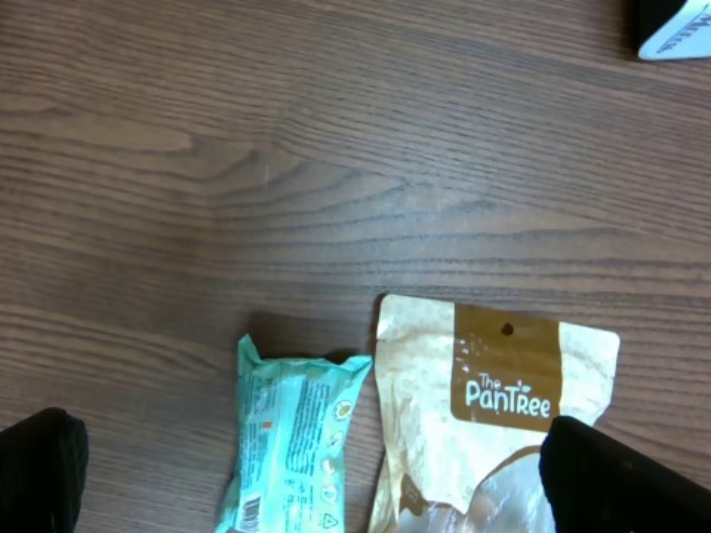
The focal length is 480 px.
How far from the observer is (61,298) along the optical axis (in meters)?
0.275

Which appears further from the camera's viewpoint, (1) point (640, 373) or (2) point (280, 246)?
(1) point (640, 373)

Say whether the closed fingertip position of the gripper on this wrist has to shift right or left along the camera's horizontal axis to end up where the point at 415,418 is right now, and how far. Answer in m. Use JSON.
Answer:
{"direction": "right", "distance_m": 0.043}

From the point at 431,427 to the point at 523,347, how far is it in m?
0.074

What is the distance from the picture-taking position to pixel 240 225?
11.26 inches

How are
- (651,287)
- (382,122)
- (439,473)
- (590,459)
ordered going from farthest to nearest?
(651,287), (382,122), (439,473), (590,459)

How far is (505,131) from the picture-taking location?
11.87 inches

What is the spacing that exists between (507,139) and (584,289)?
10.5cm

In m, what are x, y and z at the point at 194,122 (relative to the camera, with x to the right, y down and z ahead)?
(-0.096, -0.086, 0.279)

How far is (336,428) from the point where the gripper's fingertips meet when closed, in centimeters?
18.8

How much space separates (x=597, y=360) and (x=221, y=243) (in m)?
0.242

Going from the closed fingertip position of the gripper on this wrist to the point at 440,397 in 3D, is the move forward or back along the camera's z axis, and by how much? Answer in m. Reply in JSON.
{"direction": "forward", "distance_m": 0.179}

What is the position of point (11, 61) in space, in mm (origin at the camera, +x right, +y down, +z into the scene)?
(-203, -121, 264)

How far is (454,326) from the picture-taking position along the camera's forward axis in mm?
288

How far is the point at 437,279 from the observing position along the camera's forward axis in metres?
0.302

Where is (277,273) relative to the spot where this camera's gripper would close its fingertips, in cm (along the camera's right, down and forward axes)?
(-3.8, -3.0, 19.6)

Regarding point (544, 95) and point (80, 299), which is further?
point (544, 95)

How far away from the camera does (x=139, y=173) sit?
10.90 inches

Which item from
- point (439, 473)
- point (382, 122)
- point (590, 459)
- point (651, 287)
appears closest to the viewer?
point (590, 459)

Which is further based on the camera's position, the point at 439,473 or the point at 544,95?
the point at 544,95

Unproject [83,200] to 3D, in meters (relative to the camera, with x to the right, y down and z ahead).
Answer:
(-0.163, -0.040, 0.274)

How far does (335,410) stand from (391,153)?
0.155m

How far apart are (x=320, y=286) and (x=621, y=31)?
239 millimetres

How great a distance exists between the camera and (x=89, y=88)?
27.0 centimetres

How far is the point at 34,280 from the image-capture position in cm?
27.3

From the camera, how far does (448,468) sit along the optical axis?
0.887ft

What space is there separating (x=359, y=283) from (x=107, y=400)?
0.171 meters
